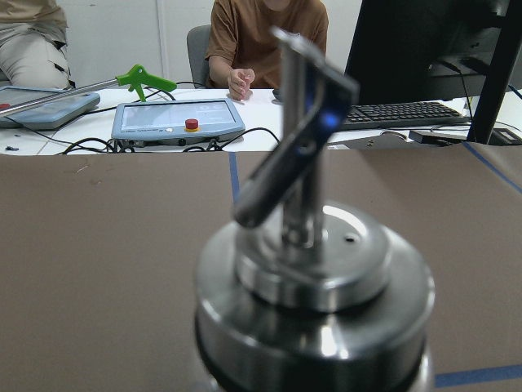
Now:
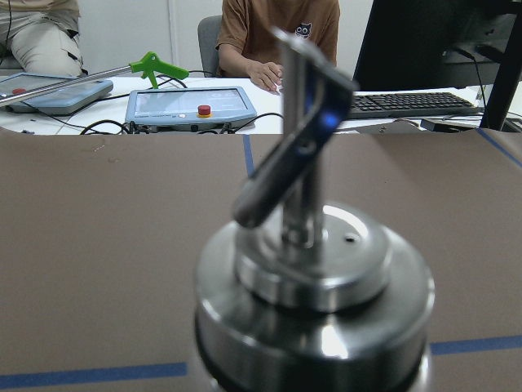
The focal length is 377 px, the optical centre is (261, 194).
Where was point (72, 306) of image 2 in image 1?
[48, 344]
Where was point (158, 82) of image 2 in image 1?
[146, 94]
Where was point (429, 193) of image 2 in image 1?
[416, 212]
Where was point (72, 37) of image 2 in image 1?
[59, 48]
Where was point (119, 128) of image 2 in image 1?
[104, 145]
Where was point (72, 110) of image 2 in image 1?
[58, 125]
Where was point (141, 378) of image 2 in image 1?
out of view
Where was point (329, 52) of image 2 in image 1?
hidden
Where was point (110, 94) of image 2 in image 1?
[97, 107]
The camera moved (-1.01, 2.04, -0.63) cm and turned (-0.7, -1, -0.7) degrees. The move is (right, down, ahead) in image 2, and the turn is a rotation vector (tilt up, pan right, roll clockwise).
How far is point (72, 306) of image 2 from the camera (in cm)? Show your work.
Match in image 1: (48, 344)
Lens distortion: small
With the camera's turn undone = (48, 344) rotated by (0.7, 1, 0.7) degrees = (56, 335)
Disparity in y = 335 - 306 = 29 px
Pixels from centre = 335 - 194 = 141 px
Depth = (focal length * move down - pixels from centre * move ahead) / disparity = (377 * 2.04 - 141 * (-0.63)) / 29 = (769.08 - (-88.83)) / 29 = 857.91 / 29 = 29.6 cm
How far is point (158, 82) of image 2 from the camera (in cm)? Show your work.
Match in image 1: (146, 94)
Lens distortion: small
With the camera's turn undone = (146, 94) rotated by (0.7, 1, 0.7) degrees = (154, 88)
Disparity in y = 88 - 82 = 6 px, too small to triangulate
Depth ≈ 106.2 cm
